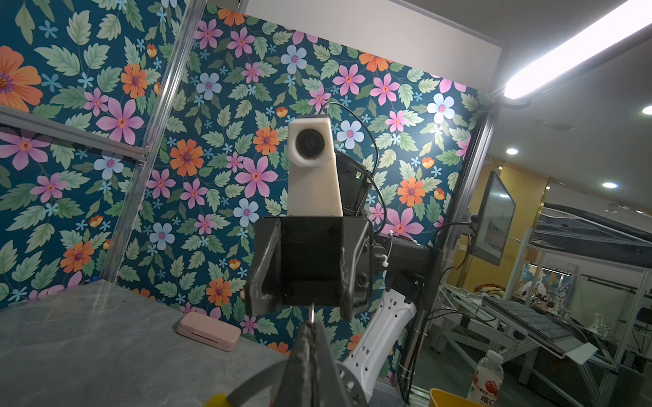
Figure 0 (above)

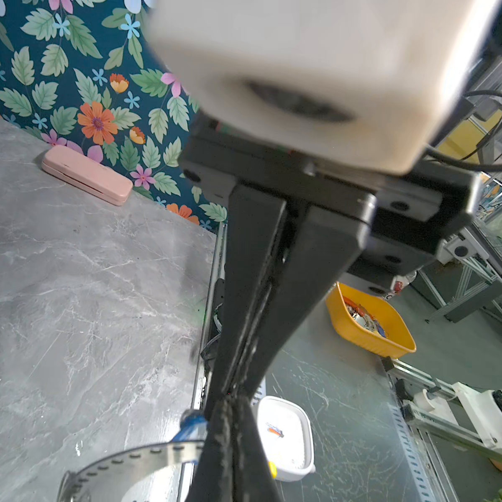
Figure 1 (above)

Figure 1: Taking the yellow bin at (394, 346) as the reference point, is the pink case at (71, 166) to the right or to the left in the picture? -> left
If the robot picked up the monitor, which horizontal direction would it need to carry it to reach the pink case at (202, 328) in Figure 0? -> left
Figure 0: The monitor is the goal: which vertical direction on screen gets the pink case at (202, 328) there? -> up
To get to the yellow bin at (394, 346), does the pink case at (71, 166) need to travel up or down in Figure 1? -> down
